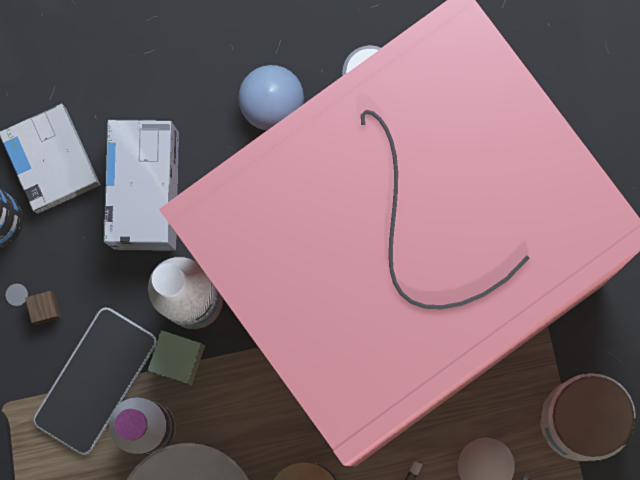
| camera depth of the ball seen at (269,96) | 2.1 metres |
| the jar seen at (588,418) z-depth | 2.0 metres |
